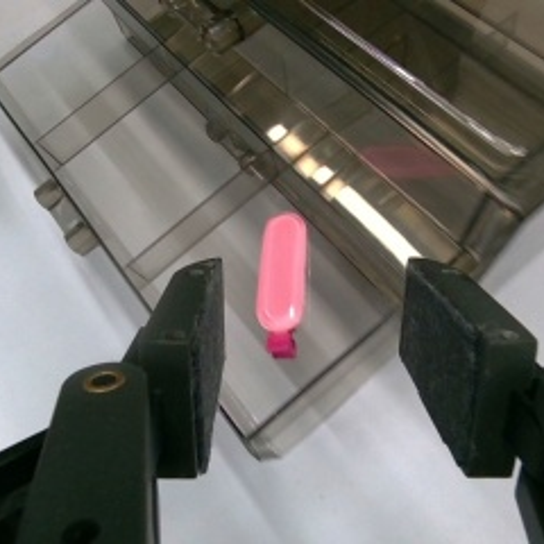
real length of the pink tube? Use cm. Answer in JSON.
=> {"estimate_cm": 5.0}
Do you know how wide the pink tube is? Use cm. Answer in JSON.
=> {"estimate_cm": 1.5}
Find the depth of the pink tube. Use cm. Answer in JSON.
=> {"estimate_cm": 15.9}
